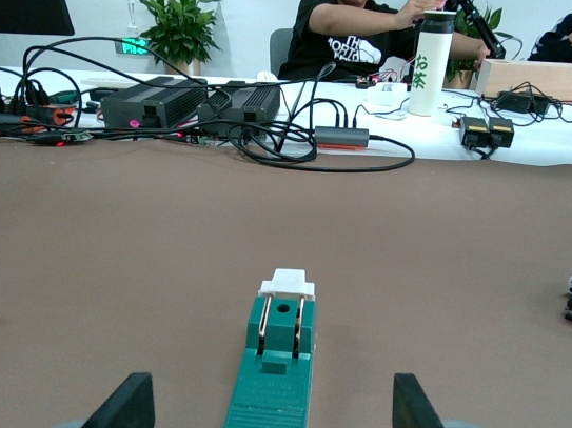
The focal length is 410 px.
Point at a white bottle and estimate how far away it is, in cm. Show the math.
Position in the image: (436, 33)
Edge pixels: (415, 59), (446, 65)
Size in pixels = sqrt((446 - 415)^2 + (65 - 59)^2) = 32 px
Real size: about 6.9 cm
Depth = focal length * real size / size in pixels = 410 * 6.9 / 32 = 88.4 cm
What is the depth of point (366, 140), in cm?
70.0
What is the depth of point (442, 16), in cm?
85.1
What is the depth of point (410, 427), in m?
0.126
